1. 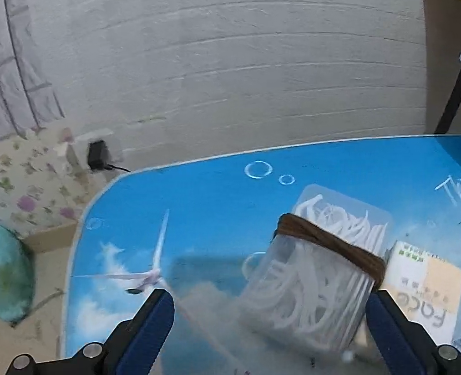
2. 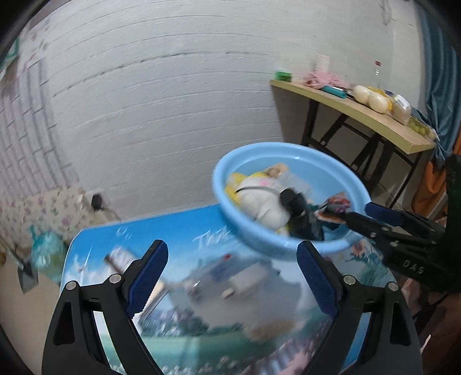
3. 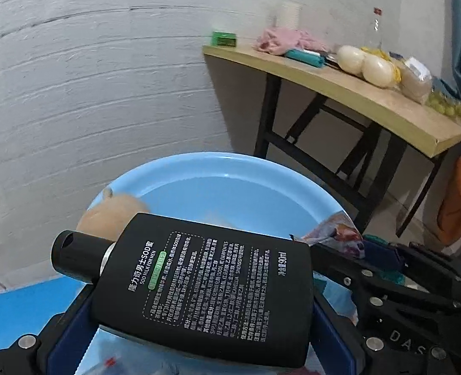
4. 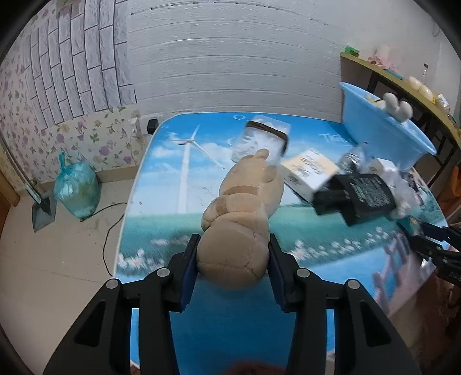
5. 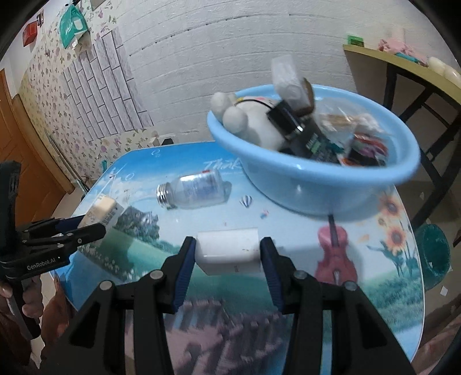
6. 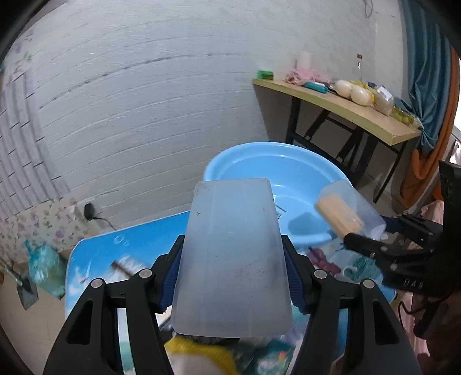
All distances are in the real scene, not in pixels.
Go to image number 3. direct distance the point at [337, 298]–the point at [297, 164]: 0.987 meters
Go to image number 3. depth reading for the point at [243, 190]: 0.324 meters
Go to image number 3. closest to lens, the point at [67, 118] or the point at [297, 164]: The point at [67, 118]
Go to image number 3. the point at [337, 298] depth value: 0.177 meters
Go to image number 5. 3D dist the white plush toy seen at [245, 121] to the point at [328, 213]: 0.121 meters
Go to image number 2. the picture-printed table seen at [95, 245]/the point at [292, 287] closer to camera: The point at [292, 287]
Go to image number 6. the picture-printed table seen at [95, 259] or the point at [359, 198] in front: The point at [359, 198]
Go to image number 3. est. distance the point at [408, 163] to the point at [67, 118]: 1.580 meters
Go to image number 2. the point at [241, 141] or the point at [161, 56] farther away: The point at [241, 141]
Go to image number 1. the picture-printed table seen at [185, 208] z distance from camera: 0.184 meters
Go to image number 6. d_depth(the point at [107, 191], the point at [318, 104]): 0.236 meters
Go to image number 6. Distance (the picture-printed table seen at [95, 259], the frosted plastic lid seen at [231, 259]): 0.306 meters
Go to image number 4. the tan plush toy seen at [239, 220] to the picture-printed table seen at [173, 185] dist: 0.104 meters
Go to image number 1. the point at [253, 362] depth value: 0.111 meters
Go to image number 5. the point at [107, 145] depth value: 0.961 meters
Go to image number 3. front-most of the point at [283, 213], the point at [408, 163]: The point at [283, 213]
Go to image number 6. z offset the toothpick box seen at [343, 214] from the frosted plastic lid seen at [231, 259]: 0.064 meters
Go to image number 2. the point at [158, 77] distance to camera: 0.473 meters
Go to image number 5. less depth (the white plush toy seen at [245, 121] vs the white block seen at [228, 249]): The white block
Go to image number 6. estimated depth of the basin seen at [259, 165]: 0.370 meters
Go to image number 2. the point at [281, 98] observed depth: 0.678 meters
